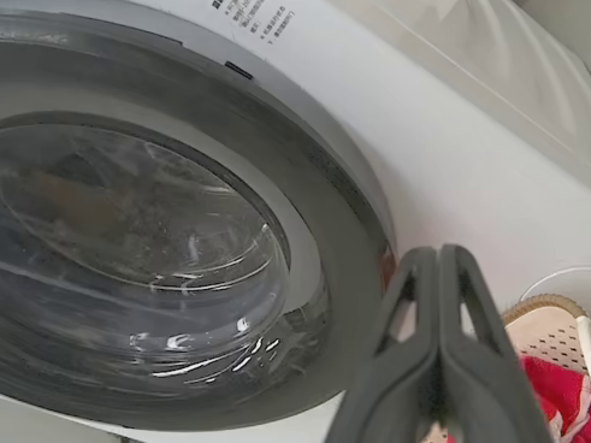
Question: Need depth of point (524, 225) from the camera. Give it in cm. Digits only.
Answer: 49

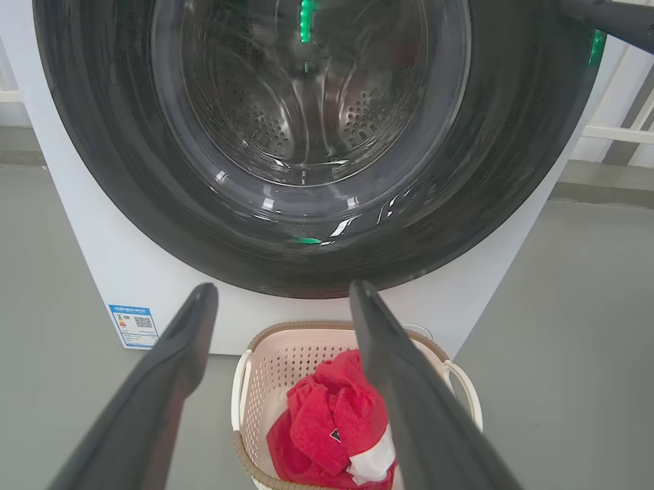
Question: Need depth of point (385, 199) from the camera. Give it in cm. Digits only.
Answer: 42

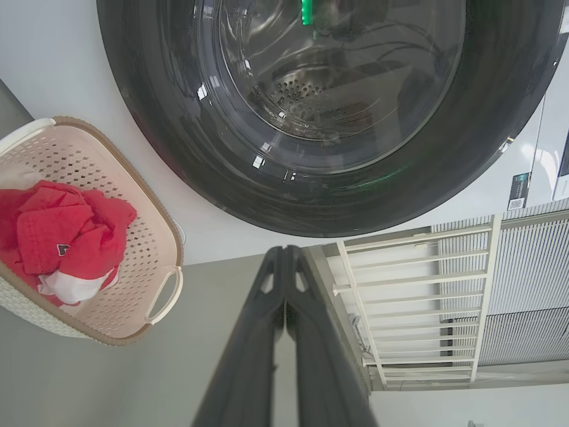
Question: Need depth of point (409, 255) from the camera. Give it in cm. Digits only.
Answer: 177

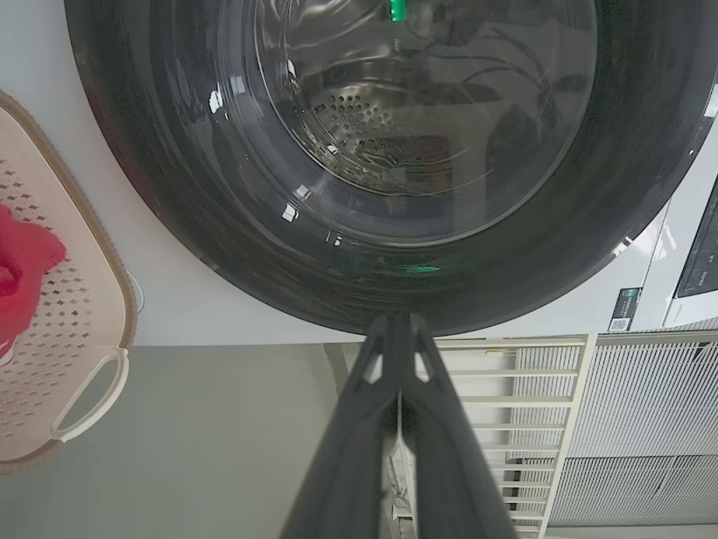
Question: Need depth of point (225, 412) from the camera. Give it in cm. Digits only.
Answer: 99

